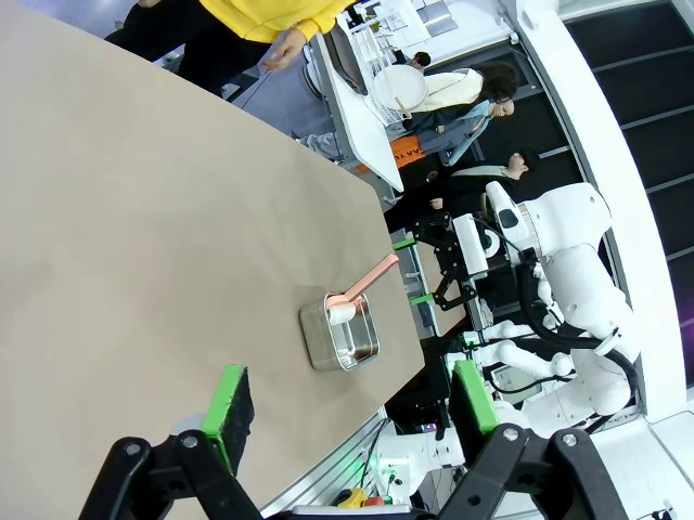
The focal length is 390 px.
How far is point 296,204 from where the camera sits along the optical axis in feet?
2.39

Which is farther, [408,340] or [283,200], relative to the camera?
[408,340]

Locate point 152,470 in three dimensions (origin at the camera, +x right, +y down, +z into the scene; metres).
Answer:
(-0.053, 0.056, 0.088)

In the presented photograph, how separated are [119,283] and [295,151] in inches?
20.81

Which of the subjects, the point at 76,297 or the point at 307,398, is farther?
the point at 307,398

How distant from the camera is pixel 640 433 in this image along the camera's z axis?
131.97 inches

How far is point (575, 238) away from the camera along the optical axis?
51.0 cm

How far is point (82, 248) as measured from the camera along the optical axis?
307mm

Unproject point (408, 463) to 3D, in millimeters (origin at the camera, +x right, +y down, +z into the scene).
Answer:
(168, 533, 966)

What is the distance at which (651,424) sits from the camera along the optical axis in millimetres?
3403

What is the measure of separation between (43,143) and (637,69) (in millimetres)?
5101

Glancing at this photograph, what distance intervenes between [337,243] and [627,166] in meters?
4.11

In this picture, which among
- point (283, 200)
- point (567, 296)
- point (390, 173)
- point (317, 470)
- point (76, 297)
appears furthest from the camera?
point (390, 173)

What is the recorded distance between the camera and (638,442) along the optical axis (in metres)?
3.22

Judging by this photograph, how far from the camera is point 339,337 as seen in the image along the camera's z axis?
0.72m

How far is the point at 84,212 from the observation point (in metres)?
0.32

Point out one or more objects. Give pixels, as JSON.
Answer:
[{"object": "pan", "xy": [342, 342]}, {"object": "round white plate", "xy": [398, 89]}]

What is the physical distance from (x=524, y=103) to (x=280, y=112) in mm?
2785
